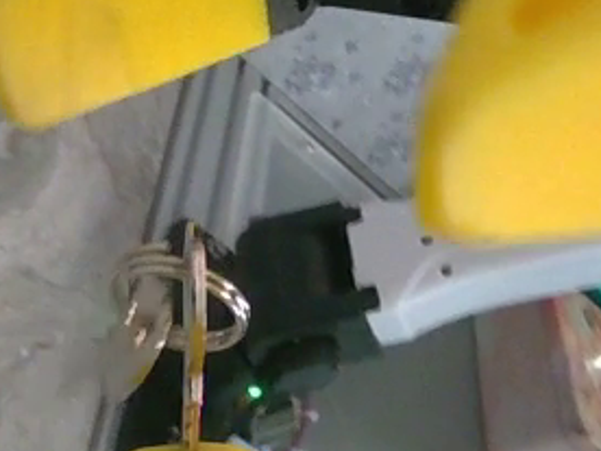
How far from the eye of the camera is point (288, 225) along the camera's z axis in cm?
45.6

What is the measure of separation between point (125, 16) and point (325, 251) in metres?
0.35

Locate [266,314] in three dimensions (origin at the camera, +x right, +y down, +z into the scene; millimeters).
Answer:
(-18, 45, 442)

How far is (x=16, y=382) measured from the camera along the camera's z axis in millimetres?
437

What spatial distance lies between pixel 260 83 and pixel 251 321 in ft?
1.16

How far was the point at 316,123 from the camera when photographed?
2.600ft

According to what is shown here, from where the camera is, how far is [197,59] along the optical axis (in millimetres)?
121

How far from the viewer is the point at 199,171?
0.63 meters

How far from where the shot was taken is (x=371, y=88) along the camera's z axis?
76.5 cm

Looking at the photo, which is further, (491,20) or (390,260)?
(390,260)

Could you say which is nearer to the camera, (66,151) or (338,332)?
(338,332)

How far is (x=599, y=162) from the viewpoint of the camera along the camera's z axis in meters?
0.07

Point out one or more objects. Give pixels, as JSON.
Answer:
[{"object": "silver split ring", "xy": [175, 299]}]

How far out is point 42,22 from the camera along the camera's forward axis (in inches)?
3.50

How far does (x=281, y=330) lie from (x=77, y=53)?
1.147 ft

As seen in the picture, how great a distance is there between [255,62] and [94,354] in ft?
1.15

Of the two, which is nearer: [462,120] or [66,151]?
[462,120]

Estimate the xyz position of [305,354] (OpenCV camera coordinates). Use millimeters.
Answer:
(1, 65, 448)
